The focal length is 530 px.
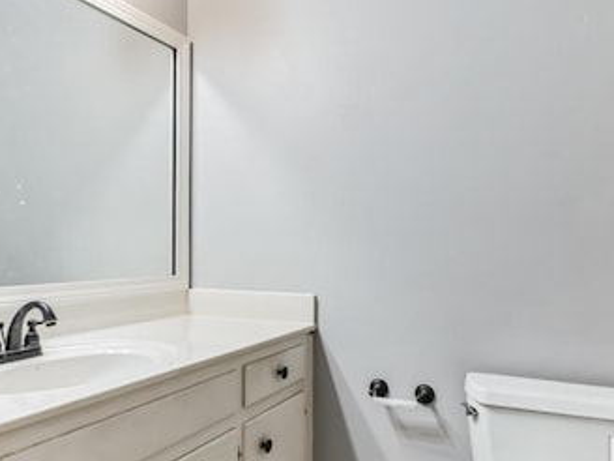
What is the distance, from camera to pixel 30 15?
1.68 meters

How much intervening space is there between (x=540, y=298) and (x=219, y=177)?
1216 millimetres

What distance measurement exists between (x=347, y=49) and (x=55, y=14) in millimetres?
947

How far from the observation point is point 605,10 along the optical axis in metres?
1.47

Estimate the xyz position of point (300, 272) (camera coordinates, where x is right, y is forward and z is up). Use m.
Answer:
(-0.02, 1.87, -0.15)

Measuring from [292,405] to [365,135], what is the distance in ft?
3.04

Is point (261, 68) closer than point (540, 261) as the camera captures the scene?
No

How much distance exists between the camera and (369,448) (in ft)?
5.76

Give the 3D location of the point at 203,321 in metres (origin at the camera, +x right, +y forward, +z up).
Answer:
(-0.37, 1.92, -0.33)

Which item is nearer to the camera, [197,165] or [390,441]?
[390,441]

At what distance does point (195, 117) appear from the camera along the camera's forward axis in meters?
2.10

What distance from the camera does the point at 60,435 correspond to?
3.14ft

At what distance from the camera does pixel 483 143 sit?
1.61 meters

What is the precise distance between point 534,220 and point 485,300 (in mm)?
283

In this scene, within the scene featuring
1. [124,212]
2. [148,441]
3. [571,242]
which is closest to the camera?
[148,441]

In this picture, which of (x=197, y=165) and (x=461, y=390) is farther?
(x=197, y=165)

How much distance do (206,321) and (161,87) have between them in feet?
3.02

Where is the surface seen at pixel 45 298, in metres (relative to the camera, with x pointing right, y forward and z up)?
(-0.77, 1.60, -0.21)

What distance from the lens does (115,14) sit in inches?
73.0

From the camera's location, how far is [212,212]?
2056 mm

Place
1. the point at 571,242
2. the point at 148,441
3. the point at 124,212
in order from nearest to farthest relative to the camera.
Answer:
the point at 148,441, the point at 571,242, the point at 124,212

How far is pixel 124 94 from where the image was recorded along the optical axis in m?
1.99

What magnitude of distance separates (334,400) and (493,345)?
1.91ft
